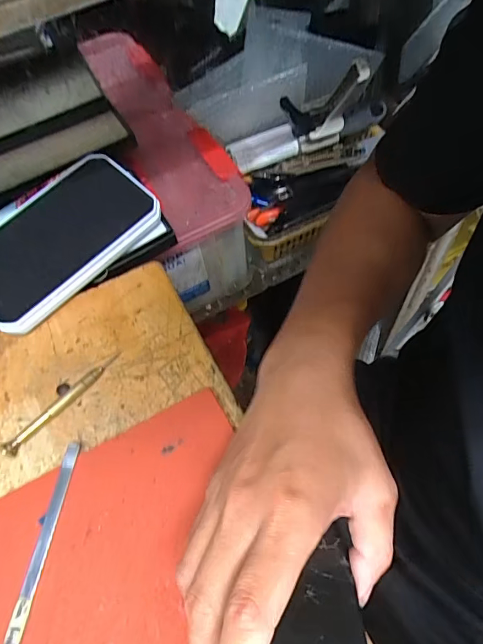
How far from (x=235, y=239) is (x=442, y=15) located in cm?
39.7

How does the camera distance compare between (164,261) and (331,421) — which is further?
(164,261)

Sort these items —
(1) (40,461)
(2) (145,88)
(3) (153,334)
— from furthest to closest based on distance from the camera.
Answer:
(2) (145,88) > (3) (153,334) > (1) (40,461)

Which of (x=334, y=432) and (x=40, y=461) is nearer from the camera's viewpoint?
(x=334, y=432)

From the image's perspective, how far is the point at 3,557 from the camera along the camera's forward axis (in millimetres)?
268

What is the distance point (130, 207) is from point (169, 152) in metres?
0.139

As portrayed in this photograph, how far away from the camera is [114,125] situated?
0.496 m

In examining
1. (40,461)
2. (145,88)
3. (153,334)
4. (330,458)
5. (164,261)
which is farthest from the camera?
(145,88)

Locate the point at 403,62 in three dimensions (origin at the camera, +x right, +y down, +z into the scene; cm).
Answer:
(21.8, -34.3, 60.0)

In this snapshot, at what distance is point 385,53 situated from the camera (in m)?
0.556

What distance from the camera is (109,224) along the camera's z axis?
392mm

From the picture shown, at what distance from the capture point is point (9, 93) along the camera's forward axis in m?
0.455

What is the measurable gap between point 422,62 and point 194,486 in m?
0.646

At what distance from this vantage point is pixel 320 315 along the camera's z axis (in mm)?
268

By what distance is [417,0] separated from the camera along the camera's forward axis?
1.857 ft

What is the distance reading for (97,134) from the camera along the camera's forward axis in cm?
49.3

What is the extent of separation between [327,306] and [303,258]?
0.346 m

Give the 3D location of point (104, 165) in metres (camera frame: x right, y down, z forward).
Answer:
(-0.125, -0.142, 0.408)

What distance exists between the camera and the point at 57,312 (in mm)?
374

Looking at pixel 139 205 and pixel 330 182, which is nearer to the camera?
pixel 139 205

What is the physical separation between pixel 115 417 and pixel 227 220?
0.240 meters

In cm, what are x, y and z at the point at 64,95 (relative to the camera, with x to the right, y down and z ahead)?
(-19.4, -24.6, 49.6)

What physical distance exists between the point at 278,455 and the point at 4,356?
268 millimetres
